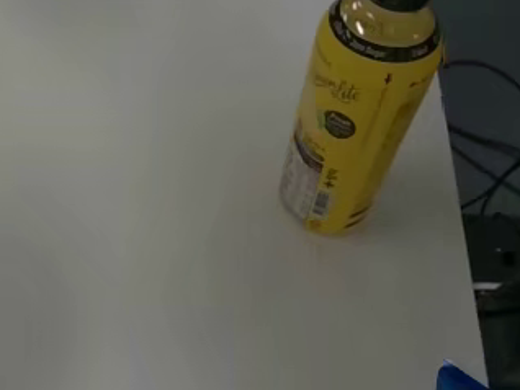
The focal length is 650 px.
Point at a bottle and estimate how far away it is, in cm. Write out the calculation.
Position in the image: (372, 61)
Edges: (312, 55), (419, 104)
Apparent span = √((419 − 312)² + (104 − 55)²) = 118 px
True span ≈ 6.0 cm
Depth = focal length × true span / apparent span = 650 × 6.0 / 118 = 33.1 cm
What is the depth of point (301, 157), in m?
0.39
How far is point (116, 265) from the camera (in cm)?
42.2
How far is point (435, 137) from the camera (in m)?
0.49
